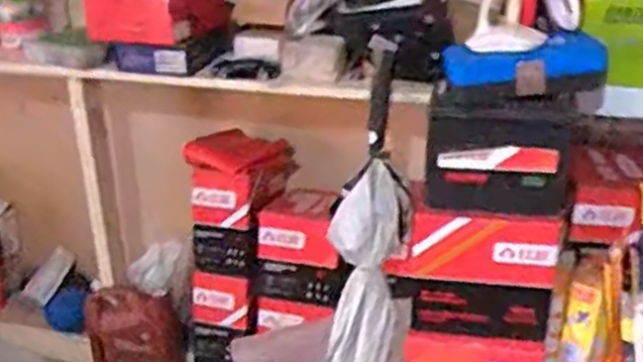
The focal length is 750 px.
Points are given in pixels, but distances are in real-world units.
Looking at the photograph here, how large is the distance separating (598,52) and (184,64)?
85.4cm

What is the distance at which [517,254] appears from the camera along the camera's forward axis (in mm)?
1352

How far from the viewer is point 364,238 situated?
4.678ft

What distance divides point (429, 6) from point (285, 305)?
2.514 ft

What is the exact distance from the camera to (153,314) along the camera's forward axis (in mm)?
1935

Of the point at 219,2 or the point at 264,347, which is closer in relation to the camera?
the point at 219,2

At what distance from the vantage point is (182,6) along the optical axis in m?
1.581

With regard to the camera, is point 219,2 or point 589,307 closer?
point 589,307

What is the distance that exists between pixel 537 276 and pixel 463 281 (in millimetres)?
134

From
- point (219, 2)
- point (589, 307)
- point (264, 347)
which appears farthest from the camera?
point (264, 347)

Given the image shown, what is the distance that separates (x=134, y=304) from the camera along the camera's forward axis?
77.20 inches

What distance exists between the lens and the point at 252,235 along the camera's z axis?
5.966 ft

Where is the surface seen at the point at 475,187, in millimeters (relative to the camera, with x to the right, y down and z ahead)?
(275, 15, 1347)

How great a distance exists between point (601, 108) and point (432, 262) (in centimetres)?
39.8

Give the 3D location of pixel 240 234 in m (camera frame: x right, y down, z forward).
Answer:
(-0.197, 0.132, 1.817)

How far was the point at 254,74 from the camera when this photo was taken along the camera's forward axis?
1.620m

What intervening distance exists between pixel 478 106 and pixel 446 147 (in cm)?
8.8

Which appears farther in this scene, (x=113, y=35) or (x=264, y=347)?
(x=264, y=347)

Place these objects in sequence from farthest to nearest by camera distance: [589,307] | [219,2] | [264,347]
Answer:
[264,347]
[219,2]
[589,307]

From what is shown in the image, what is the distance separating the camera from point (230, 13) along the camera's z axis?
65.34 inches

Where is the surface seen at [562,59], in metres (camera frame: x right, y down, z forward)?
(0.387, -0.193, 1.233)

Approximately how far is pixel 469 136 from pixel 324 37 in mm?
454

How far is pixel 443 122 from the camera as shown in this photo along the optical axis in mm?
1311
